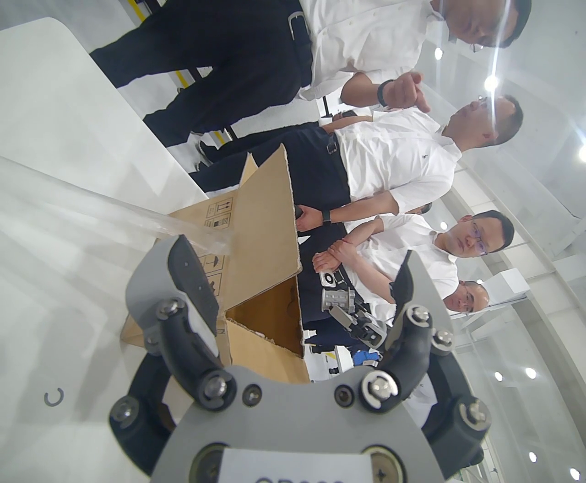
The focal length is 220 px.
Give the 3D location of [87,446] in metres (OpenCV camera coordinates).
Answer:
(-0.227, 0.220, 0.206)

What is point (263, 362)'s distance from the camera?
28.4 cm

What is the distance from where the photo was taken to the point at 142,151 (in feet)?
1.338

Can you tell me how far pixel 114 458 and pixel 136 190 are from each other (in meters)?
0.381

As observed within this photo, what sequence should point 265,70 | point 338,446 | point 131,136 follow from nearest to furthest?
point 338,446, point 131,136, point 265,70

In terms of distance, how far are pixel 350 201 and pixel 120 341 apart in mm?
864

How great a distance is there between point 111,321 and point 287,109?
238.0cm

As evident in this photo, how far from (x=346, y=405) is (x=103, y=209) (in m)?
0.268

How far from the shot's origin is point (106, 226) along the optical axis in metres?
0.307

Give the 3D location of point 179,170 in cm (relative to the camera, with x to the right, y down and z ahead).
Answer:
(-27.5, -16.8, 50.2)

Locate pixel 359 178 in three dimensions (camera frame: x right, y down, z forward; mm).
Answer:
(256, -261, 895)

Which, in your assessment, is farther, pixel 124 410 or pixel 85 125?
pixel 85 125

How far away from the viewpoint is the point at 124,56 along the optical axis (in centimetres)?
71.1

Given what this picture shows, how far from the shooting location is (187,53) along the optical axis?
73.4cm

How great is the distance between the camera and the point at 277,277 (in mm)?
211

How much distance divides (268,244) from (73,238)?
0.253 meters

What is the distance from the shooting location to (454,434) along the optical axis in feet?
0.184

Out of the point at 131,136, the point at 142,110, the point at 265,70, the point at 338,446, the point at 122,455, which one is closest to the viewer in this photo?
the point at 338,446

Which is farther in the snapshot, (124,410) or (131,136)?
(131,136)

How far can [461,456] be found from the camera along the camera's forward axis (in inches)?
2.06

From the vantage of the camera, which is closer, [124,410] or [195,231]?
[124,410]

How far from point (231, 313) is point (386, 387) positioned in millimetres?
535

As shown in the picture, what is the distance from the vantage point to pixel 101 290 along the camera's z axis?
27.8 centimetres
